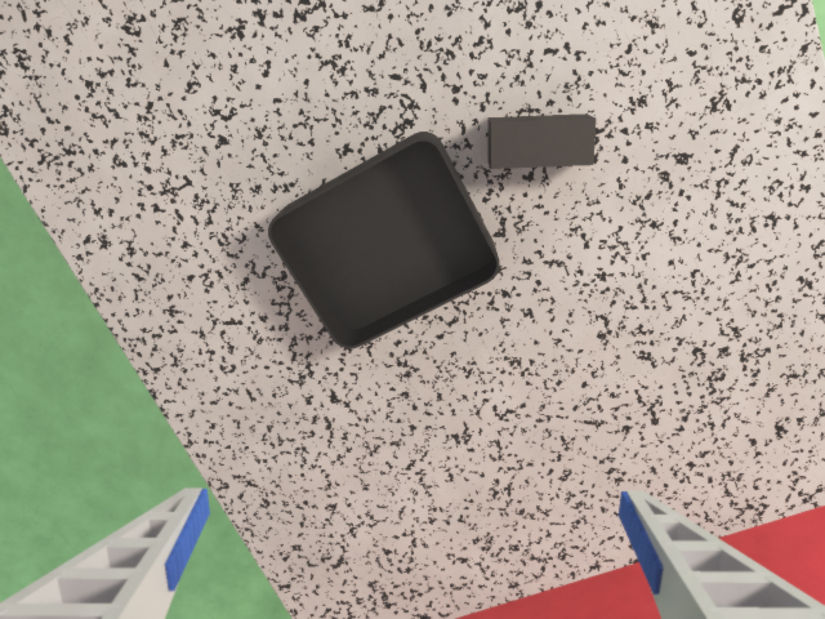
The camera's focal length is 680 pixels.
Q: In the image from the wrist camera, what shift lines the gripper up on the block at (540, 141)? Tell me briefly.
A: Approximately 0.077 m to the right and 0.050 m up.
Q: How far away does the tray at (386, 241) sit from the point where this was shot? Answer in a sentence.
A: The camera is 0.472 m from the tray at (386, 241).
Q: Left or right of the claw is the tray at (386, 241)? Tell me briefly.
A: Left, judging by the image.
